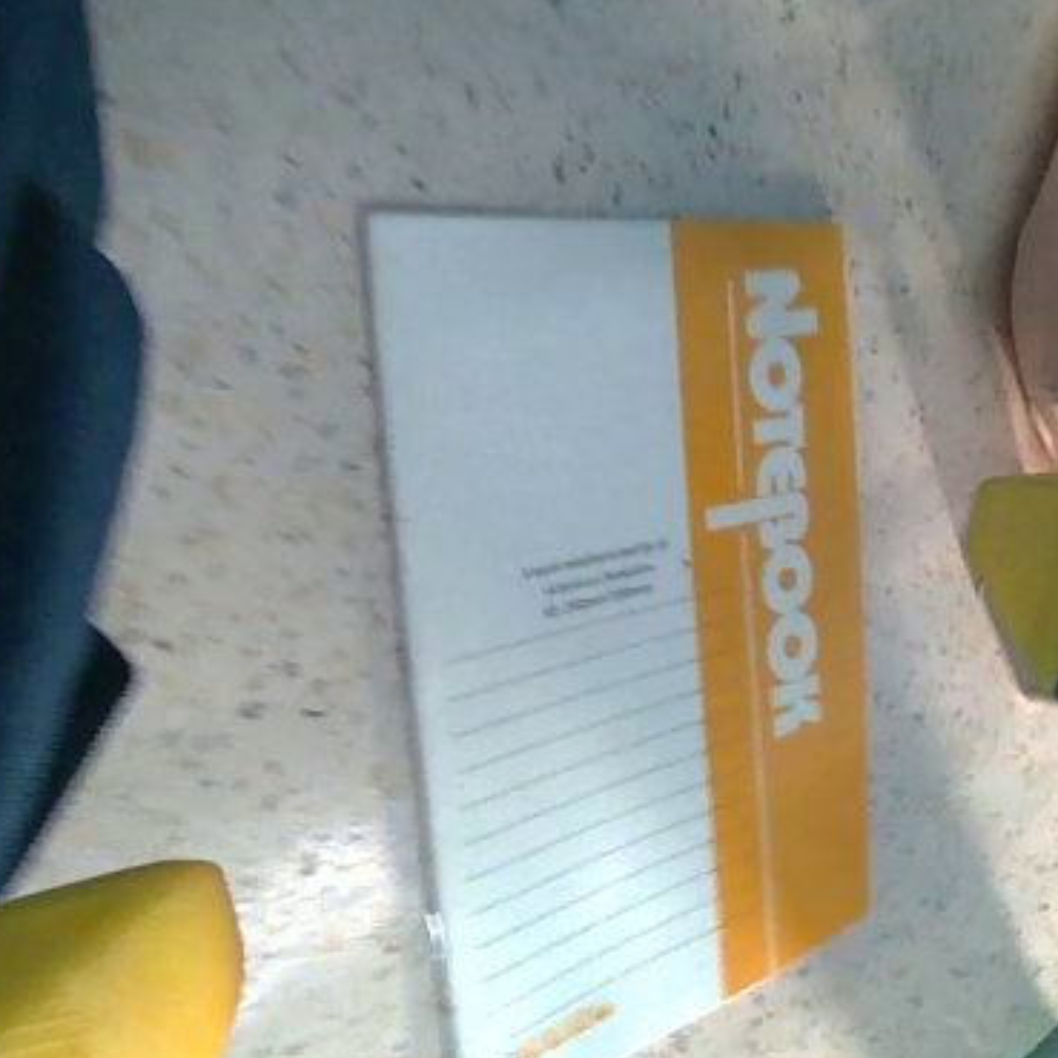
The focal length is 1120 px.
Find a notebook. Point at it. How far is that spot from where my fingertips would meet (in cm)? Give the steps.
Where the fingertips would meet: pixel (708, 930), depth ≈ 9.3 cm
Notebook: pixel (623, 652), depth ≈ 26.3 cm
Forward = object depth - fingertip depth = 26.3 - 9.3 = 17.0 cm
Right of the fingertips ≈ -1.8 cm
Down from the fingertips ≈ -0.3 cm
Total distance = √(forward² + right² + down²) = √(17.0² + (-1.8)² + (-0.3)²) = 17.1 cm
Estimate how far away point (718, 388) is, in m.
0.277
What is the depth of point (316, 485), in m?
0.212
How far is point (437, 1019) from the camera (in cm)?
23.7
